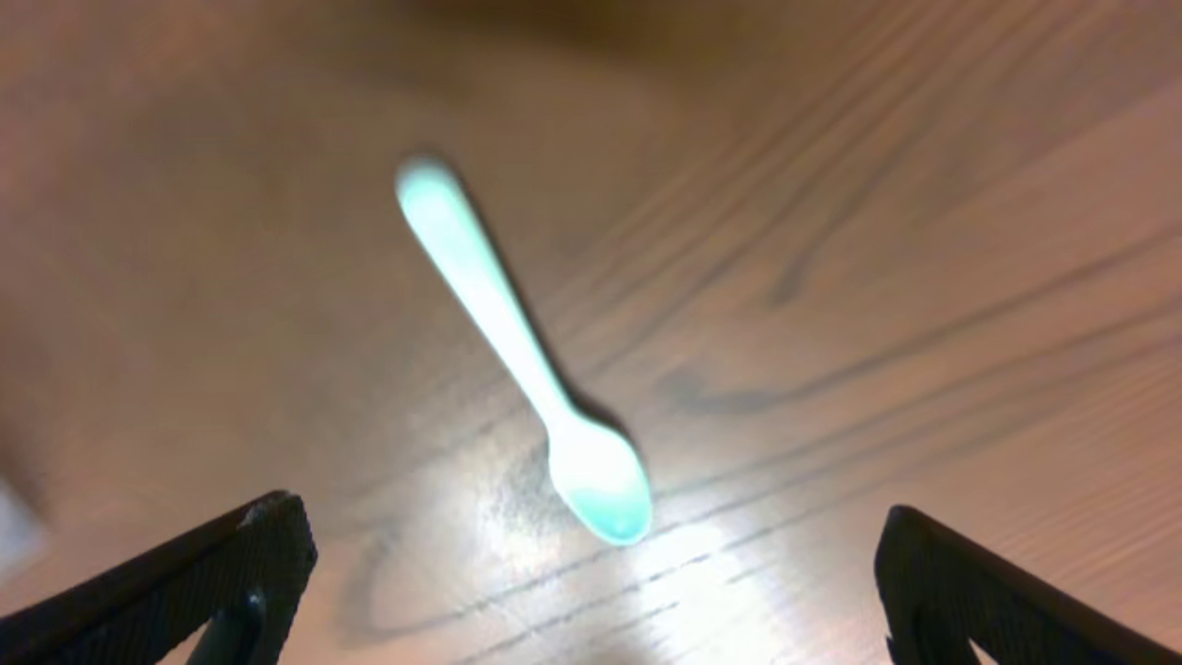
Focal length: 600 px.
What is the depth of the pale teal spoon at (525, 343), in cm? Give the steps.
True span: about 16.7 cm
Edge pixels: (423, 158), (634, 542)
Apparent span = sqrt((634 - 423)^2 + (542 - 158)^2) = 438 px
Depth = focal length * true span / apparent span = 600 * 16.7 / 438 = 22.9 cm
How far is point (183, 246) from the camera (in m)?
0.216
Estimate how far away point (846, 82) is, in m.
0.207
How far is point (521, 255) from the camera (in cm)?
21.8
